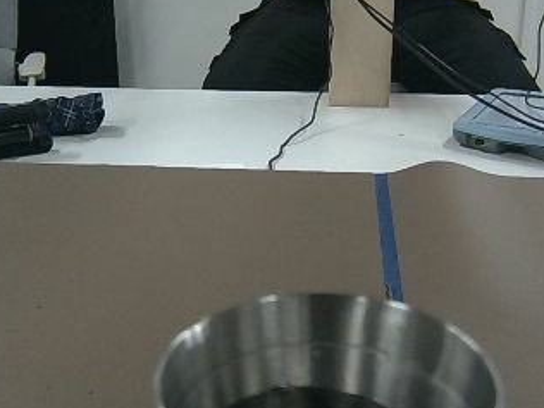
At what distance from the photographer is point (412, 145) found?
106.2 centimetres

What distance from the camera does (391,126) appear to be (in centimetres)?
114.8

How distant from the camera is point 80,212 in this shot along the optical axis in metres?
0.577

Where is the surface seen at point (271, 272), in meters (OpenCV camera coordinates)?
(-0.001, 0.042, 0.488)

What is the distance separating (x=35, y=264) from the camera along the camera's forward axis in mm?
499

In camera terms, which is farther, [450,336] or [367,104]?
[367,104]

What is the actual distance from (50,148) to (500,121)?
1.919 feet

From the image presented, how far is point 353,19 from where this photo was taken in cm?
119.6

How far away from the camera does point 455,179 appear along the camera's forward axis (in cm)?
63.3

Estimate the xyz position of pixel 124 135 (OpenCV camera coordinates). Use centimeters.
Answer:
(-20.5, -9.6, 110.9)

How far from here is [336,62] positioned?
122.5cm

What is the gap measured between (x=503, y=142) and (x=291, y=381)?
85.7 cm

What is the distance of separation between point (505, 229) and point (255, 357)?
1.236 ft

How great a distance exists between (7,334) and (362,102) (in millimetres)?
896

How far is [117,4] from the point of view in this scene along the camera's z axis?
2.481m

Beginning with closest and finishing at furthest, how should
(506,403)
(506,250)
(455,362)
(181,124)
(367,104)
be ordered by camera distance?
(455,362) → (506,403) → (506,250) → (181,124) → (367,104)

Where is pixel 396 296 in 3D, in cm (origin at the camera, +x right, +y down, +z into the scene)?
(7.1, 5.3, 45.8)

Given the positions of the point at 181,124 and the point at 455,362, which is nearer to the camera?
the point at 455,362

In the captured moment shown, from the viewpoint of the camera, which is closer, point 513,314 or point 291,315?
point 291,315

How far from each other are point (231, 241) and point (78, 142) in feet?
2.003

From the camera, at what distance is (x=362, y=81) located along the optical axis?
1.229 metres

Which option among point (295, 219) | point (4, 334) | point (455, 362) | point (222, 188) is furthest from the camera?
point (222, 188)

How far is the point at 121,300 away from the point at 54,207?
0.525 feet
